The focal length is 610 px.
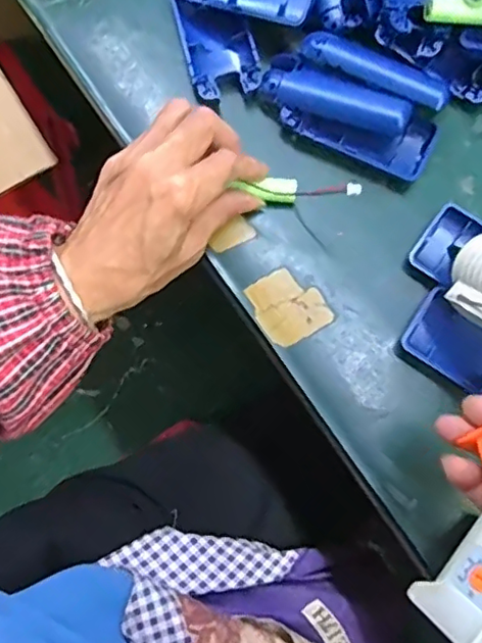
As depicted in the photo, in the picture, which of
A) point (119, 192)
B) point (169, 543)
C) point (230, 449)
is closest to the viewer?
point (119, 192)

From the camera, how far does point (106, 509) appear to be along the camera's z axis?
1.506ft

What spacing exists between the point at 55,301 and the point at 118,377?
0.754 meters

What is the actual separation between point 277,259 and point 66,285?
127mm

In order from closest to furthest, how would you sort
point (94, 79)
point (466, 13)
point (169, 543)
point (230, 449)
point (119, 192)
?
point (119, 192) < point (466, 13) < point (94, 79) < point (169, 543) < point (230, 449)

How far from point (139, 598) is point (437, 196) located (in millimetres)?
315

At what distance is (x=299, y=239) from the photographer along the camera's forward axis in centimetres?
37.5

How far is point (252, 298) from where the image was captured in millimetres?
360

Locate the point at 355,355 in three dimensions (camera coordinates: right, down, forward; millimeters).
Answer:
(67, 20, 359)

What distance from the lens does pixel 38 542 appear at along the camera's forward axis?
0.424 meters

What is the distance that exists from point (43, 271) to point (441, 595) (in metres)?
0.238

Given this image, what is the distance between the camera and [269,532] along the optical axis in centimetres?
46.7

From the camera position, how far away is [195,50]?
1.259 ft

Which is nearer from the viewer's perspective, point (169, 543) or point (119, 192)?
point (119, 192)

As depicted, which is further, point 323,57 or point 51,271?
point 323,57

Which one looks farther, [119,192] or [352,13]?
[352,13]

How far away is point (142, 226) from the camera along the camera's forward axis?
30.7 centimetres

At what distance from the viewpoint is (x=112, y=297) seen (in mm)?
321

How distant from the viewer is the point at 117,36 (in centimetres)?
39.1

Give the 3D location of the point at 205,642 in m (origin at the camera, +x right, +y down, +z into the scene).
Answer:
(-0.023, 0.204, 0.391)

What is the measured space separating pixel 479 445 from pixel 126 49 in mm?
316

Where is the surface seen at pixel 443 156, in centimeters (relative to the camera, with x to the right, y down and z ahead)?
(12.6, -10.3, 38.3)

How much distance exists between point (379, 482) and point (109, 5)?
34.6cm
